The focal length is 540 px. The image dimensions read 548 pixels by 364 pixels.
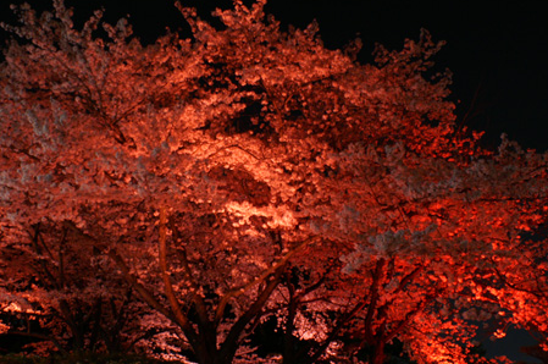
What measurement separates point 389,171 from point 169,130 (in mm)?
4278

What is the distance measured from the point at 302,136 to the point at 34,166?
18.5 ft

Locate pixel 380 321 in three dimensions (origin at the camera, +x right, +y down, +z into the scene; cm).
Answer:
(262, 346, 1356)

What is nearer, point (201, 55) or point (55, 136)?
point (55, 136)

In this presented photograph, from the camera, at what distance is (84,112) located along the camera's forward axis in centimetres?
1120

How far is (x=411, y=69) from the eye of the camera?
12386 mm

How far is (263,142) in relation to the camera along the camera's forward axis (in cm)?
1197

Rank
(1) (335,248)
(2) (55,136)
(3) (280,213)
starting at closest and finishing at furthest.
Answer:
(2) (55,136) < (3) (280,213) < (1) (335,248)

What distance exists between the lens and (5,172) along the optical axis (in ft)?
28.0

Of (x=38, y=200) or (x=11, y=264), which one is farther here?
(x=11, y=264)

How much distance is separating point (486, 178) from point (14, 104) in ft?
28.1

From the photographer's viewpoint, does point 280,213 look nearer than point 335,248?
Yes

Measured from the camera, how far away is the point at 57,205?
941 centimetres

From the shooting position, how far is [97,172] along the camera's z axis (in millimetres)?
10072

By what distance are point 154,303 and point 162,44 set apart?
18.1 ft

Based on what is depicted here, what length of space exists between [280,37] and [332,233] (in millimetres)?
4722

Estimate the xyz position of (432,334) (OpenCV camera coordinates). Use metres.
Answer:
(4.47, 4.30, 15.60)

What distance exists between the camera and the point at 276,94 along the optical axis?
11.9m

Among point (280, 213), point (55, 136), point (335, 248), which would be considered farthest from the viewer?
point (335, 248)

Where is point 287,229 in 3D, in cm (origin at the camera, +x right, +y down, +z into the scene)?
(27, 98, 1132)

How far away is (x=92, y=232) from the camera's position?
1340 centimetres

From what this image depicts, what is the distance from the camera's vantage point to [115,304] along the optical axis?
1788 cm

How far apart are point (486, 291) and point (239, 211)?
228 inches
